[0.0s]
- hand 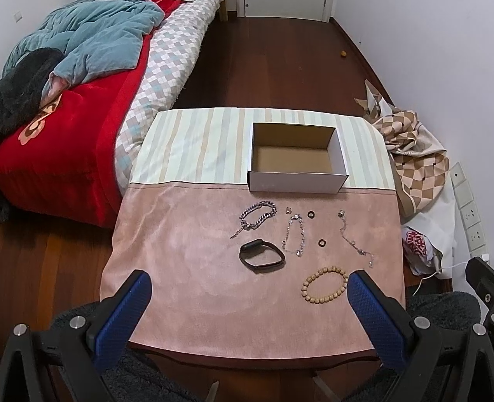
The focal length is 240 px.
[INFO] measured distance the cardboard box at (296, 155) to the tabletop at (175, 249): 12.1 inches
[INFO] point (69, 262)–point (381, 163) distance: 46.4 inches
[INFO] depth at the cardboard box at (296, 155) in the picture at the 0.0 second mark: 19.4 inches
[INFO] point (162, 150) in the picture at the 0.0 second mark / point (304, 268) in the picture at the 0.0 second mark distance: 15.1 inches
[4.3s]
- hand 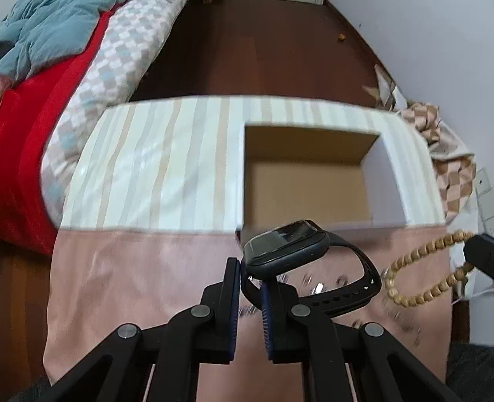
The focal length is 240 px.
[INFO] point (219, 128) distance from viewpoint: 13.0 inches
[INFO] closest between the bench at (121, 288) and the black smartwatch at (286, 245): the black smartwatch
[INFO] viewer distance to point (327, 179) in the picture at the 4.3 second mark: 11.8 inches
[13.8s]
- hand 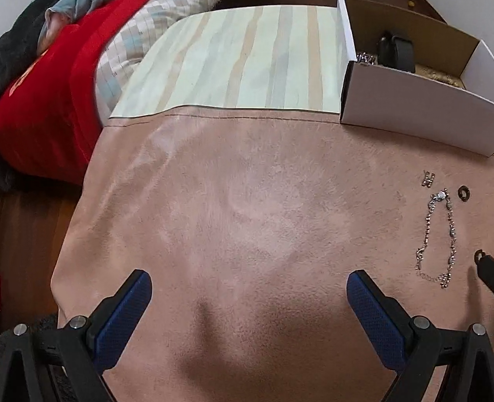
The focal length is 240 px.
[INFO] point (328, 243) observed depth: 6.2 inches
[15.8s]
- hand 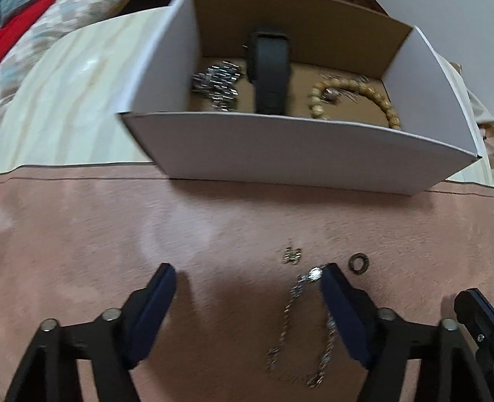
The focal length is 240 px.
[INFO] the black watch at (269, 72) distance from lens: 4.8 inches
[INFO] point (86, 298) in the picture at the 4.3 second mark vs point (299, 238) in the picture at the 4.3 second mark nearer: point (299, 238) in the picture at the 4.3 second mark
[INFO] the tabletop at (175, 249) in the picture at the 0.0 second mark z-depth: 16.0 inches
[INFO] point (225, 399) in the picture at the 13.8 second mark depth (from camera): 5.2 inches
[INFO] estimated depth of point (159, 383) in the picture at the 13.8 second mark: 5.6 inches
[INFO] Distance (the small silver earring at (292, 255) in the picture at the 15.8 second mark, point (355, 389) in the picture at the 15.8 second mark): 4.1 inches
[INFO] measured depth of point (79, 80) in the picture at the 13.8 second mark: 9.6 inches
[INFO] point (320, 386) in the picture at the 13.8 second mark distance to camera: 4.9 inches
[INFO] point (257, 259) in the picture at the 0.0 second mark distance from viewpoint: 15.7 inches
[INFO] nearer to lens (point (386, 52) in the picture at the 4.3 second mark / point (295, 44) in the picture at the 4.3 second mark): point (386, 52) in the picture at the 4.3 second mark
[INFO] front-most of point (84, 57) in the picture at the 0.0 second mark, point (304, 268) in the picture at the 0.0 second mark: point (304, 268) in the picture at the 0.0 second mark
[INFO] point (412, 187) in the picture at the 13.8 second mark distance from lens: 6.1 inches
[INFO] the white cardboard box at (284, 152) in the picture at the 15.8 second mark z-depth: 4.1 inches
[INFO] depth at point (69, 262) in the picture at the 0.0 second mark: 31.3 inches
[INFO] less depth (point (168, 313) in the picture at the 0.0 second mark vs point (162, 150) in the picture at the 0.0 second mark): point (168, 313) in the picture at the 0.0 second mark
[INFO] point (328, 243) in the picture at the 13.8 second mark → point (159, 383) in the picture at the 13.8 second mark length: 6.9 inches
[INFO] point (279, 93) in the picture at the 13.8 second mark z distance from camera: 8.1 inches
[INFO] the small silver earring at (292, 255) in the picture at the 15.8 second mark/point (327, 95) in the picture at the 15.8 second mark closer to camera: the small silver earring at (292, 255) in the picture at the 15.8 second mark
